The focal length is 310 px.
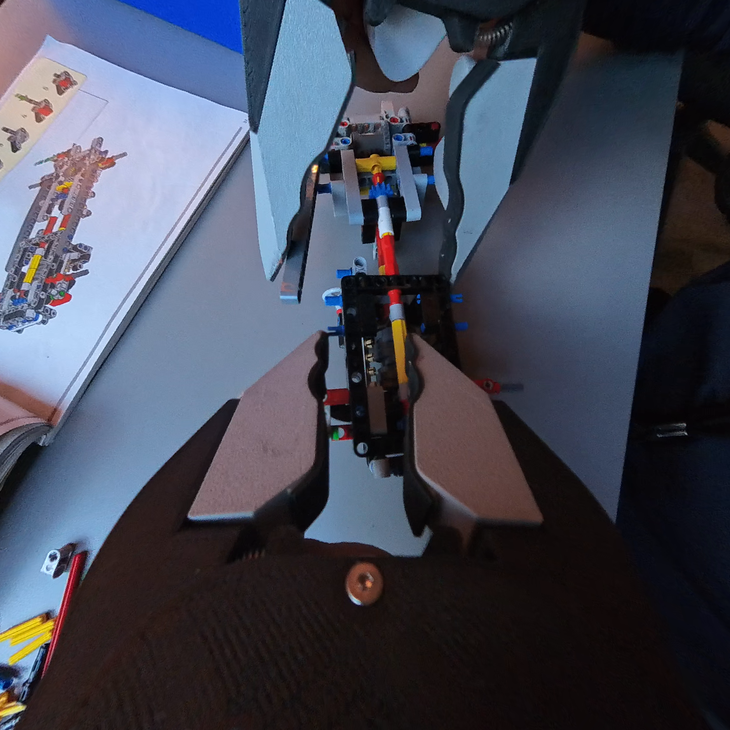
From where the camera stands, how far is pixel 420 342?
0.399 feet

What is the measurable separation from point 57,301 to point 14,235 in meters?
0.065

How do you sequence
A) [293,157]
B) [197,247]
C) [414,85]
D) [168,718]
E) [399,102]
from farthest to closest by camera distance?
[399,102], [197,247], [414,85], [293,157], [168,718]

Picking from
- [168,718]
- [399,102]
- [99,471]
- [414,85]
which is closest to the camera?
[168,718]

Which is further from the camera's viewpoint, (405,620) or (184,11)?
(184,11)

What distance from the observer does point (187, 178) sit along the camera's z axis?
0.233 m

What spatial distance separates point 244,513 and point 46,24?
18.25 inches

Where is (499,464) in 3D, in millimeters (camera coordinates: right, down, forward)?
(32, 23, 74)

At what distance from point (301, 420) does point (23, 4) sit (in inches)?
19.01

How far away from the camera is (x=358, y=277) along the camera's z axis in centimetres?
16.0

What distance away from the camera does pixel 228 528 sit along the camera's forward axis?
0.203 feet

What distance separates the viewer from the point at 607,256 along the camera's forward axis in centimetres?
21.6

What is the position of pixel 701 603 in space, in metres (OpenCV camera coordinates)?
(0.182, 0.129, 0.167)

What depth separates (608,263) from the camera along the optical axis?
0.215 m

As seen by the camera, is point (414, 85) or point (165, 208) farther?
point (165, 208)

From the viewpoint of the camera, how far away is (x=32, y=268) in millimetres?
217

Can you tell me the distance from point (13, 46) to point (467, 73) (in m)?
0.405

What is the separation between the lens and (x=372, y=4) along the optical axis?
9.5 centimetres

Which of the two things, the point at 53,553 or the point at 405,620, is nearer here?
the point at 405,620

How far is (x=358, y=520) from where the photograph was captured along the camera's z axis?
182 millimetres

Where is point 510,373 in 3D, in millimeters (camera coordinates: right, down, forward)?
(93, 5, 200)

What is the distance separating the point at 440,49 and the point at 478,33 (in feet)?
0.695

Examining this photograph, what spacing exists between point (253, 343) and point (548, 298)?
200 millimetres
